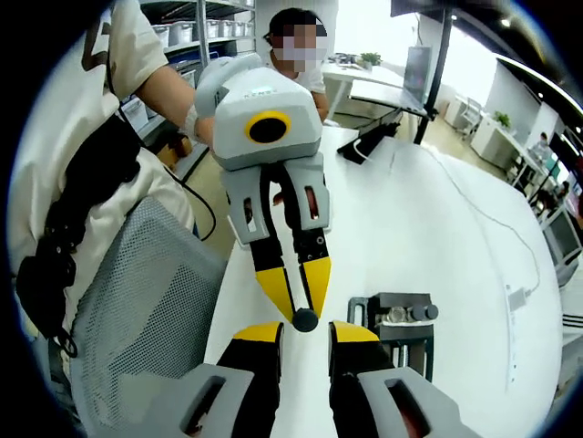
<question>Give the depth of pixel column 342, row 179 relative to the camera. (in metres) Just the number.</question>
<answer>0.393</answer>
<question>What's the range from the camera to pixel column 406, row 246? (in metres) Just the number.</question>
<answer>0.301</answer>
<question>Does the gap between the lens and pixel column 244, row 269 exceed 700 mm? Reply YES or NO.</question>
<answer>NO</answer>
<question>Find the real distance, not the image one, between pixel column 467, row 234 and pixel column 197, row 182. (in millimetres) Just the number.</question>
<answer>1856</answer>
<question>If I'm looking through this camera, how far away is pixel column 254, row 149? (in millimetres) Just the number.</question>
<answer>118</answer>
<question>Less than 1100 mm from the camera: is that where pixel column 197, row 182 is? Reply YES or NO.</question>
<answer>NO</answer>
